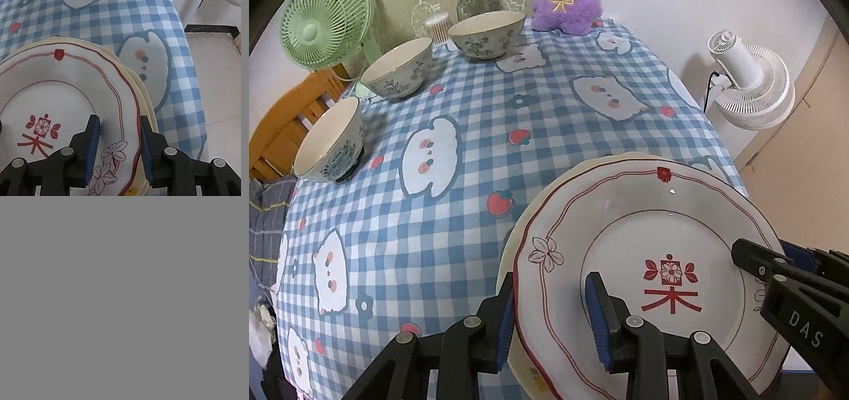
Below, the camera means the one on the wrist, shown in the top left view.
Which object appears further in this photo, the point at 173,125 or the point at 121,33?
the point at 121,33

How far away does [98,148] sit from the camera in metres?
0.125

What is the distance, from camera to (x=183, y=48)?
200 millimetres

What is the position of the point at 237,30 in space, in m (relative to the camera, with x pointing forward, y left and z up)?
(0.939, -0.915, 0.487)

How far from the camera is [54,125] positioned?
138 millimetres

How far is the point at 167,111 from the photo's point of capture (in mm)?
184

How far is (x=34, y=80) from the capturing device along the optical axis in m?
0.149

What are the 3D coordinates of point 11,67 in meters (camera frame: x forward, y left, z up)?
(0.140, 0.113, 0.028)

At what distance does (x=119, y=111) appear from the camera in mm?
120

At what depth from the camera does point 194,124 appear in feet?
0.590

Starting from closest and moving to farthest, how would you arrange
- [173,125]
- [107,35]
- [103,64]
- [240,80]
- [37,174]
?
[37,174]
[103,64]
[173,125]
[107,35]
[240,80]

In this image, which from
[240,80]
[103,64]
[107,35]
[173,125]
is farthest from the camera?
[240,80]

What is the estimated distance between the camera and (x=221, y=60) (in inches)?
38.59

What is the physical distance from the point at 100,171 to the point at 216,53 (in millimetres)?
1177

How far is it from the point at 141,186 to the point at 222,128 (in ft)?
3.292

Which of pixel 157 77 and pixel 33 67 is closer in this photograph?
pixel 33 67

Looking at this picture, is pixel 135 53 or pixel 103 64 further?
pixel 135 53

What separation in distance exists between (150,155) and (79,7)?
22.8 cm

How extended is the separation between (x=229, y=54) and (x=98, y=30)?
1173 millimetres

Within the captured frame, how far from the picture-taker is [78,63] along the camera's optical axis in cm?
14.2

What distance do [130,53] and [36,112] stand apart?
130mm

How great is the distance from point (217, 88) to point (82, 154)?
3.571ft

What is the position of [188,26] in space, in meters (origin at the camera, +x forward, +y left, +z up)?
(0.944, -0.457, 0.467)
